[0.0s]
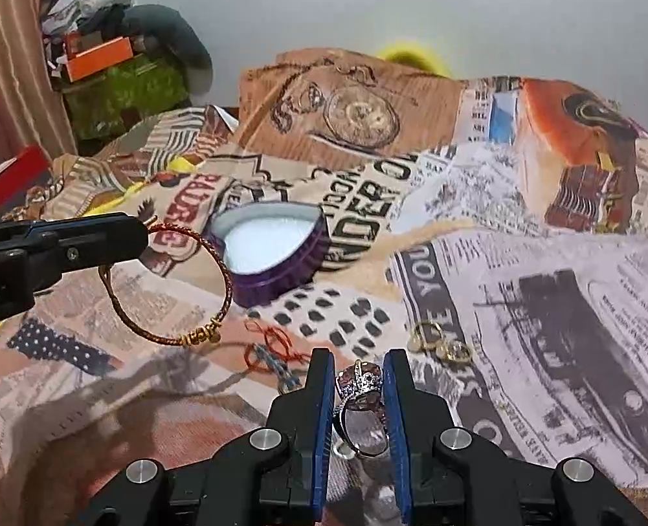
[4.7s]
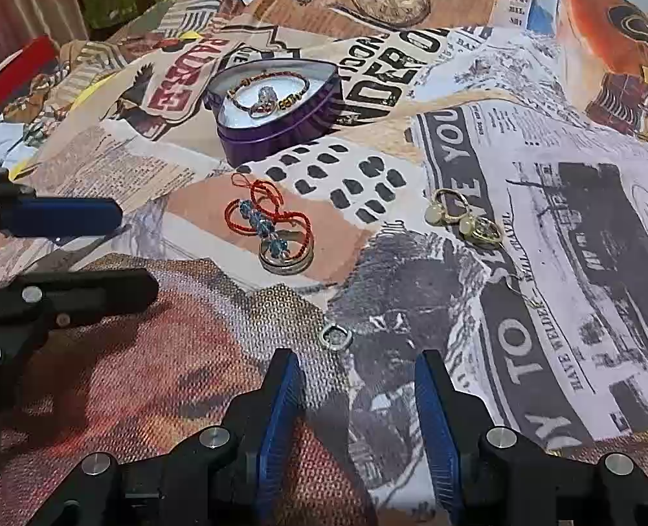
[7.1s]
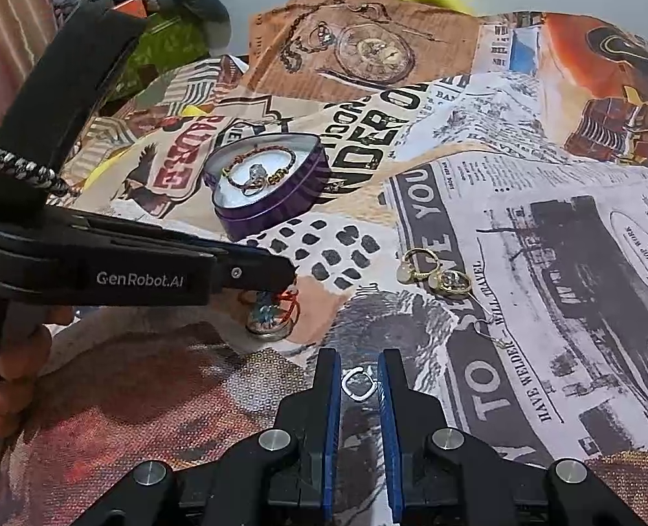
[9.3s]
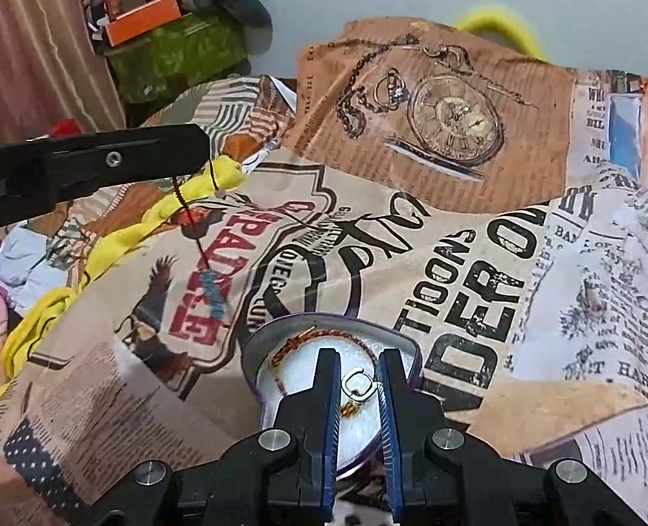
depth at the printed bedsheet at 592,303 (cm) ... 21.8
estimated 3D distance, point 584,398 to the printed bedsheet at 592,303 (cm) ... 7.9
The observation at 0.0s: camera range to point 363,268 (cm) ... 27.1
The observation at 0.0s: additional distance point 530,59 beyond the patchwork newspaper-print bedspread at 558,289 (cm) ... 86.7
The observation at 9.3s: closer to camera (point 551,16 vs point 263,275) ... point 263,275
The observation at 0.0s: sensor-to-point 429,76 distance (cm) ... 75.1
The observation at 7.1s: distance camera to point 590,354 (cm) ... 15.4
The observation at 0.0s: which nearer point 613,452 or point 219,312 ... point 613,452
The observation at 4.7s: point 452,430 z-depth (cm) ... 7.9
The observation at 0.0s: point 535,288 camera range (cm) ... 25.6
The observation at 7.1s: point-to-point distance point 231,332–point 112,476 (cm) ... 8.7
